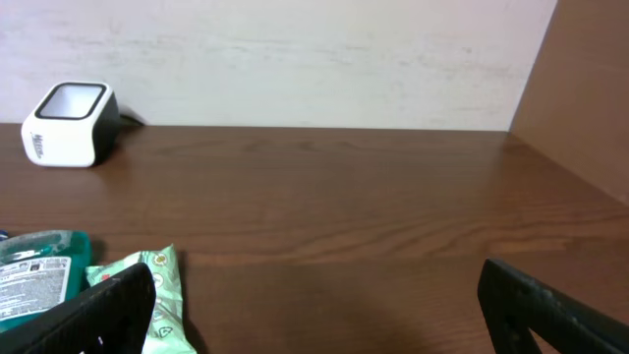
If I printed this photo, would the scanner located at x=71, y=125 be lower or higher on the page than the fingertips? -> Higher.
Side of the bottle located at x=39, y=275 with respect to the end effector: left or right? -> Left.
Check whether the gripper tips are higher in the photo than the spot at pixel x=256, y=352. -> Yes.
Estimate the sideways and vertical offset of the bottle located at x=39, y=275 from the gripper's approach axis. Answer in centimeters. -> Left by 20.7 cm, down by 9.7 cm.
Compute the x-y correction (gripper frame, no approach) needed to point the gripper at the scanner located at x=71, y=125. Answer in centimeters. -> Left by 31.0 cm, down by 3.8 cm.
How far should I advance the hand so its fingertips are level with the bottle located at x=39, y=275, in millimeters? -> 113 mm.
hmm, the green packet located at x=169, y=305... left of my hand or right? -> Left.
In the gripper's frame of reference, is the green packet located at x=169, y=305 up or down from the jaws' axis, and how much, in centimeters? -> Down by 12.3 cm.
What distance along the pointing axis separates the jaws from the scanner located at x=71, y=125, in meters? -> 0.320 m.
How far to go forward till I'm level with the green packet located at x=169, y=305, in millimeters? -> 110 mm.
